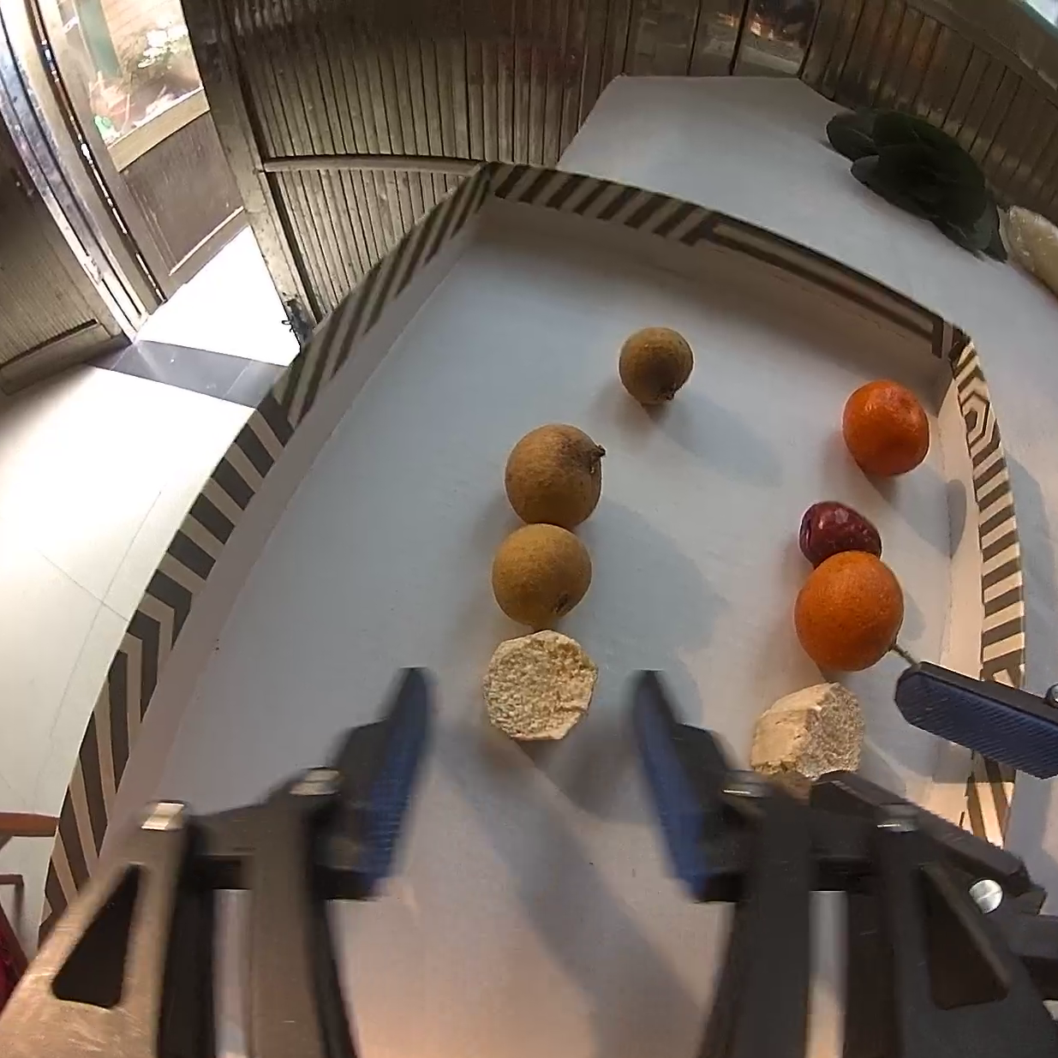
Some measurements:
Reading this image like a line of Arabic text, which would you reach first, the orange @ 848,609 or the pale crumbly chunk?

The orange.

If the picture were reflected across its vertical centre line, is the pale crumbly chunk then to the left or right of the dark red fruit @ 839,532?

Right.

